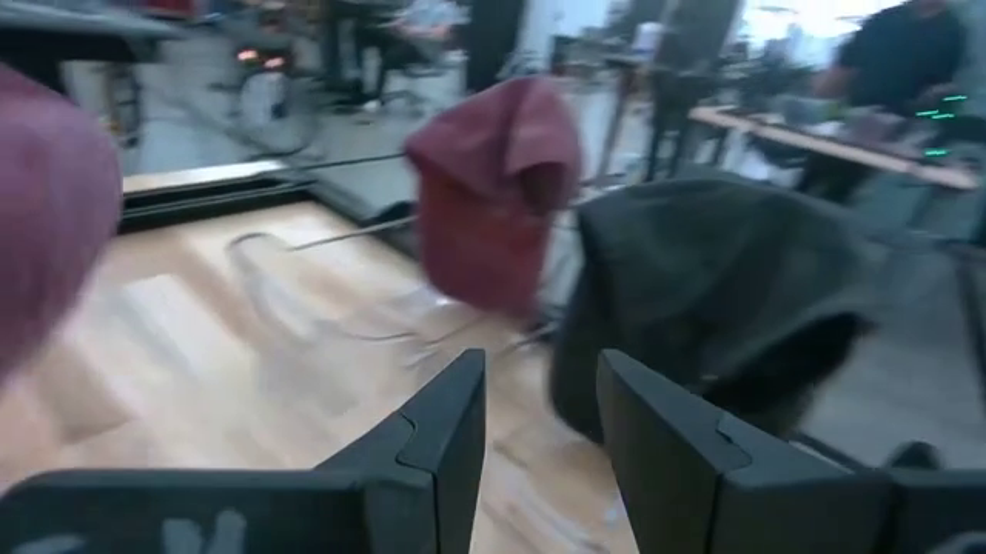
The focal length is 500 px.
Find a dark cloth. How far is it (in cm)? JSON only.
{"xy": [724, 285], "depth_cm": 33.9}
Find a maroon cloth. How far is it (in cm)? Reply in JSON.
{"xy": [495, 154], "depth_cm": 48.0}
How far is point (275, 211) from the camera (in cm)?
66.2
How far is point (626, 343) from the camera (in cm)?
33.9
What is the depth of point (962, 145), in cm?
246.9
